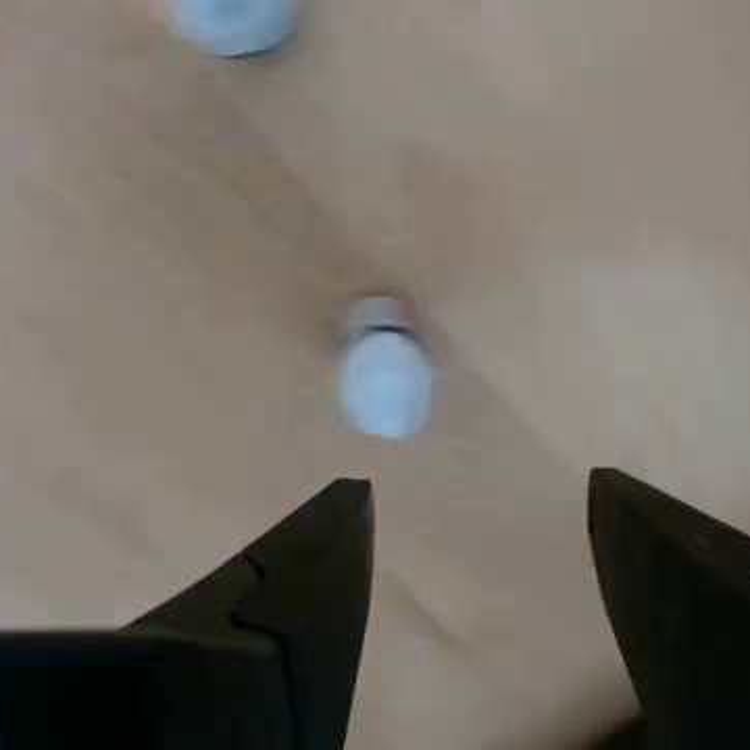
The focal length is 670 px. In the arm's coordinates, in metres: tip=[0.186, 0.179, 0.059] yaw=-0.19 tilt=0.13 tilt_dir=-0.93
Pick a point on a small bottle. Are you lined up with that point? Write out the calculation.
Small bottle: at (384, 367)
Spot straight below the gripper: (434, 332)
Error right in the picture: about -0.014 m
Error up in the picture: about -0.003 m
Picture right, in the arm's axes = (cos(yaw), sin(yaw)) = (cos(-0.19), sin(-0.19)) = (0.982, -0.189)
Picture up, in the arm's axes = (-sin(yaw), cos(yaw)) = (0.189, 0.982)
Move = error right * picture right + error up * picture up = -0.014 * (0.982, -0.189) + (-0.003) * (0.189, 0.982) = (-0.014, 0.000) m
Target = tip + move = (0.186, 0.179) + (-0.014, 0.000) = (0.172, 0.179) m
Distance to move = sqrt((-0.014)^2 + 0.000^2) = 0.014 m
Lined up (within 0.02 m)? 0.014 < 0.02, so yes
